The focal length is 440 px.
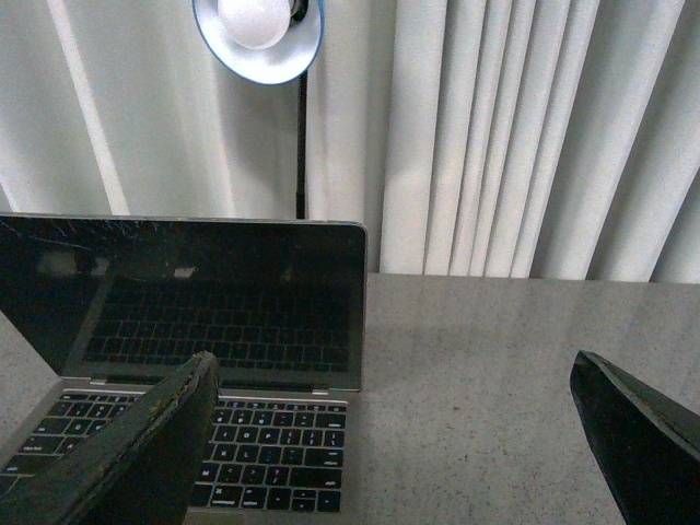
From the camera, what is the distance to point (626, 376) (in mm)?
87

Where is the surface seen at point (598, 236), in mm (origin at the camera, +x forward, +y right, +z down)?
(629, 361, -45)

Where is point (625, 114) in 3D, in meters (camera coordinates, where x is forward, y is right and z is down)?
(0.498, 0.317, -0.178)

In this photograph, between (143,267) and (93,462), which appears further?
(143,267)

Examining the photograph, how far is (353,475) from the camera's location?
1.161 feet

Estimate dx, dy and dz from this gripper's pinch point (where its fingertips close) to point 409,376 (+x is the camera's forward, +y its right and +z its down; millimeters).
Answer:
(354, 54, 91)

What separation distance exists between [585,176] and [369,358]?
36.6cm

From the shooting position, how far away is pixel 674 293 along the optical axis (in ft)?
1.96

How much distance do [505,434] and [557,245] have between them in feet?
1.10

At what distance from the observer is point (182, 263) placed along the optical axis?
0.32m

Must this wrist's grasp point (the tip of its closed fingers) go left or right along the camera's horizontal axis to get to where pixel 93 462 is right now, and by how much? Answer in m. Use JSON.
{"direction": "left", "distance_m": 0.045}

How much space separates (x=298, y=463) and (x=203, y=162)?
16.62 inches

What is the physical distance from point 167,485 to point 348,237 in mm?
232

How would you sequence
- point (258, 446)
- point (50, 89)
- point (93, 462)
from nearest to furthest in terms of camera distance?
point (93, 462) < point (258, 446) < point (50, 89)

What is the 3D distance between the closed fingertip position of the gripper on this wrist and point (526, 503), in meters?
0.31

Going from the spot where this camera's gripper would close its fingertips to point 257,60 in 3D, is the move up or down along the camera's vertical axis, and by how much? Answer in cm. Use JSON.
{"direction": "up", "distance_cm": 21.0}

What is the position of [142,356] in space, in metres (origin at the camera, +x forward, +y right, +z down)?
(0.405, -0.194, 0.082)

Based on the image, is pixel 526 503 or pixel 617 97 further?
pixel 617 97

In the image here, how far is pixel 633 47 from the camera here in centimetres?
46.9

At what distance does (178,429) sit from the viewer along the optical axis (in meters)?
0.08

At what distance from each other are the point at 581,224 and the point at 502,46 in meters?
0.27

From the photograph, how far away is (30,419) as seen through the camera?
0.40m

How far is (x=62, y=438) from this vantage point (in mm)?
383

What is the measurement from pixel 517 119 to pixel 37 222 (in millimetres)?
482

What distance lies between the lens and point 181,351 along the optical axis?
396mm

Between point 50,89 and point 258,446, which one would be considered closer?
point 258,446

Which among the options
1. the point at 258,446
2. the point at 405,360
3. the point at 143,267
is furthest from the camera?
the point at 405,360
